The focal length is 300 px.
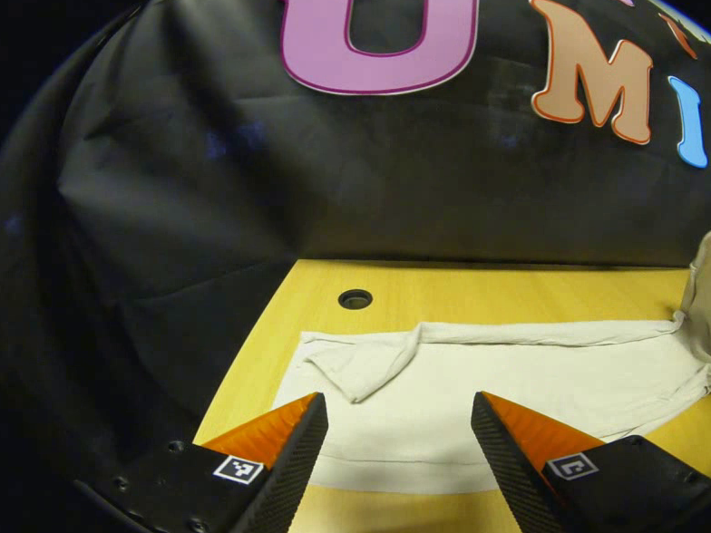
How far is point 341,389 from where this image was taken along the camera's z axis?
0.29 metres

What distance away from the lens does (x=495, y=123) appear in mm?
341

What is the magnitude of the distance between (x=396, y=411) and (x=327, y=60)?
1.650 ft

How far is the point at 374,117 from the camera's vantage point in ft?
1.21

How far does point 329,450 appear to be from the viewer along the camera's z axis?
0.718ft

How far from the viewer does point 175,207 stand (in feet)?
1.38

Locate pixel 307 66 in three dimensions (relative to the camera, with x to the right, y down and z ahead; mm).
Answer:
(-82, -321, 317)

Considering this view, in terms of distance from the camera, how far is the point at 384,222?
1.582 ft

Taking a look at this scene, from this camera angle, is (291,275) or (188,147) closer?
(188,147)

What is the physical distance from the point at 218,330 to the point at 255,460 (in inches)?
21.26

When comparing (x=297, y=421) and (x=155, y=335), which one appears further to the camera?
(x=155, y=335)

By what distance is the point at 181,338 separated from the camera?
0.52m

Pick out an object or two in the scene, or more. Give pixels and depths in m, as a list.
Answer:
- yellow table (454, 294): 0.444 m

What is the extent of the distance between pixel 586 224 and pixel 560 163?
0.15 metres

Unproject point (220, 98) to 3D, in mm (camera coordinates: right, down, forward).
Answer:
(-223, -295, 346)

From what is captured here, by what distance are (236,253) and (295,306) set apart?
0.17m

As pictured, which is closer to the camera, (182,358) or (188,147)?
(188,147)

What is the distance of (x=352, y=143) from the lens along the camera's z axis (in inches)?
15.69
